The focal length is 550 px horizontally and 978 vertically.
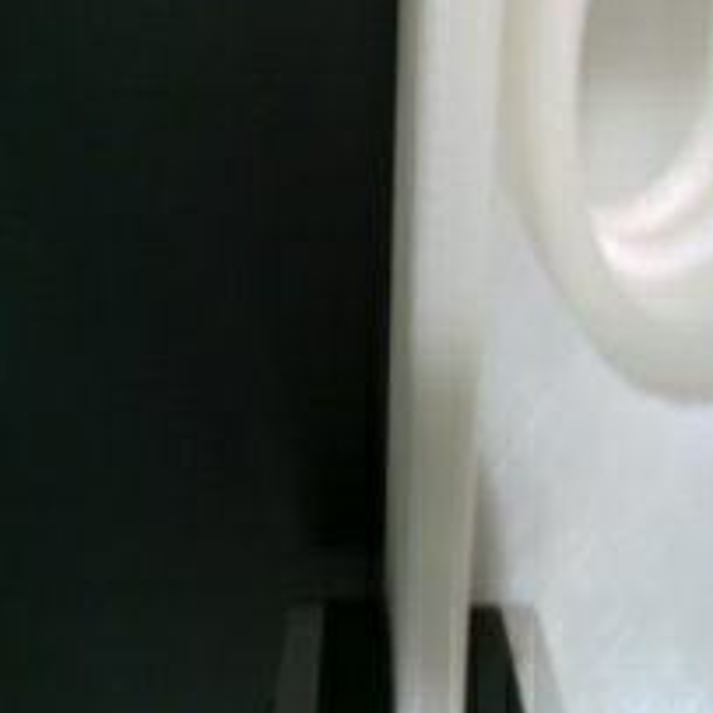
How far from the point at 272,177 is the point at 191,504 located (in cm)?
3.3

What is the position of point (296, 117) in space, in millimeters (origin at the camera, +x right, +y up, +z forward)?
(-8, 19, 78)

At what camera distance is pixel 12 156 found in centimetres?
8.1

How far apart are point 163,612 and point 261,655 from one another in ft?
0.055

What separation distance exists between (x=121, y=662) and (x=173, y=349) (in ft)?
0.113

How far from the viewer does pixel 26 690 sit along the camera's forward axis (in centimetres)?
9.8

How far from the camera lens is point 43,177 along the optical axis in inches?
3.20

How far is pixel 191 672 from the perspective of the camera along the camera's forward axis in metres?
0.097

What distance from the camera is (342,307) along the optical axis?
3.32 inches

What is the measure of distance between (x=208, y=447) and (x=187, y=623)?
19 mm

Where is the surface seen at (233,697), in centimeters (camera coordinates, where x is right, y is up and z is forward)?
(-2.1, -3.3, 9.8)

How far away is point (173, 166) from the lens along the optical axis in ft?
0.264

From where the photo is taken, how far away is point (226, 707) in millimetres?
98

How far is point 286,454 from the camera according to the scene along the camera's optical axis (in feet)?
0.290

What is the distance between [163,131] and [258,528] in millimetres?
37

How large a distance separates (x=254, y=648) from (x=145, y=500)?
0.023 meters

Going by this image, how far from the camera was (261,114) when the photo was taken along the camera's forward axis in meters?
0.078

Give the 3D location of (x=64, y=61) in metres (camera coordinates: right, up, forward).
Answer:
(-0.041, 0.023, 0.078)
